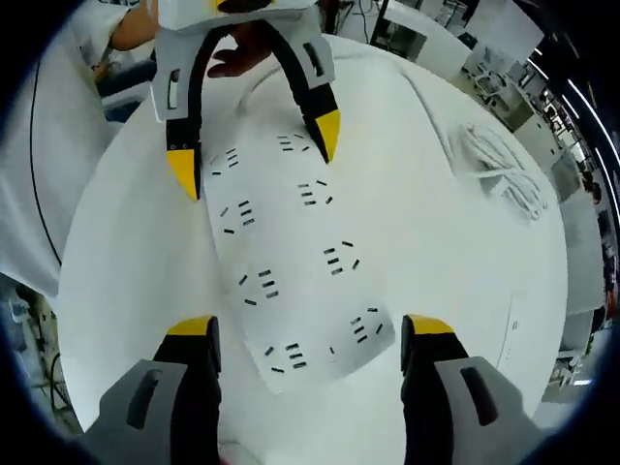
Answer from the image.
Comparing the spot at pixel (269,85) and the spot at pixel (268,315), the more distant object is the spot at pixel (269,85).
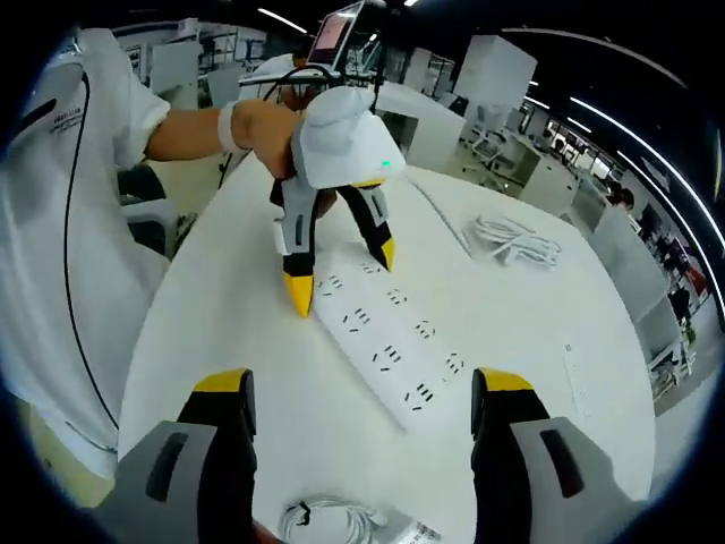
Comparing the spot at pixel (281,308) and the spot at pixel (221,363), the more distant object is the spot at pixel (281,308).
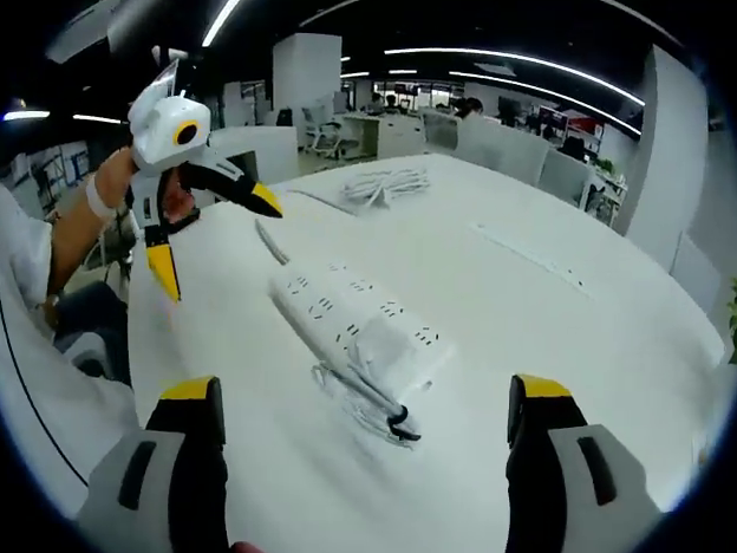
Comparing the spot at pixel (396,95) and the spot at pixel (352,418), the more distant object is the spot at pixel (396,95).
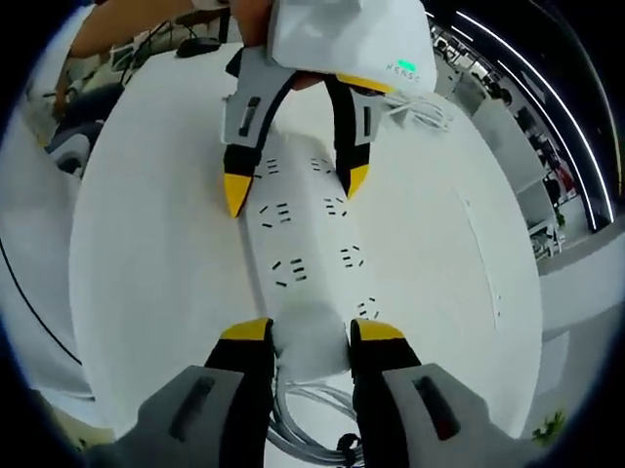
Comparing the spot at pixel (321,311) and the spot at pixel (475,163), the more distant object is the spot at pixel (475,163).
